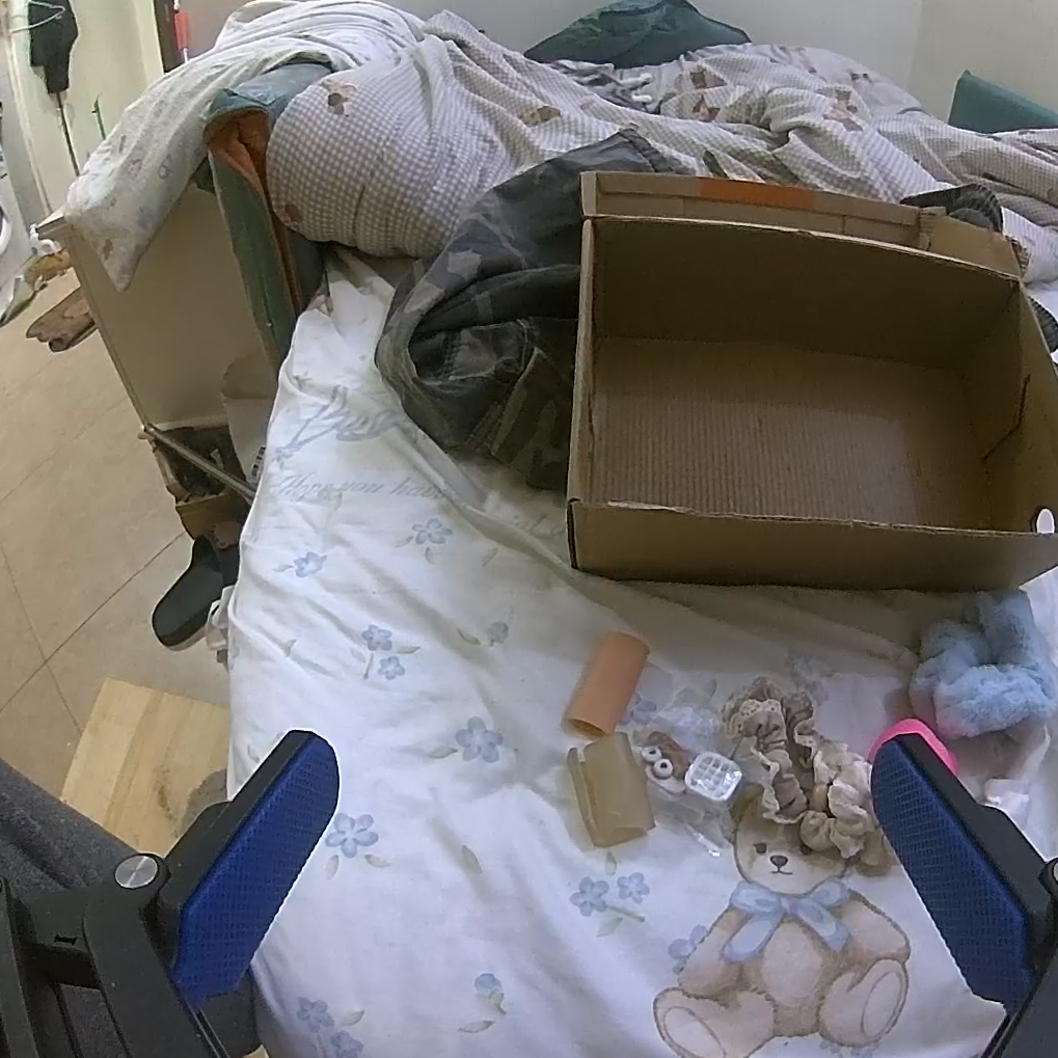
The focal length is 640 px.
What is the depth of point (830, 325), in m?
0.393
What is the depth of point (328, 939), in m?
0.210
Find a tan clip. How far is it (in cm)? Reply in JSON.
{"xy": [606, 791], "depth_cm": 25.6}
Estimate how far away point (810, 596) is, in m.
0.337
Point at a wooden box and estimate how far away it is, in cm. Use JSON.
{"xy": [140, 756], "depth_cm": 55.9}
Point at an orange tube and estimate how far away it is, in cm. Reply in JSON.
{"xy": [606, 684], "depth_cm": 29.6}
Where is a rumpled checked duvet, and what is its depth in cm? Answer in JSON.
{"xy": [456, 110], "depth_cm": 53.9}
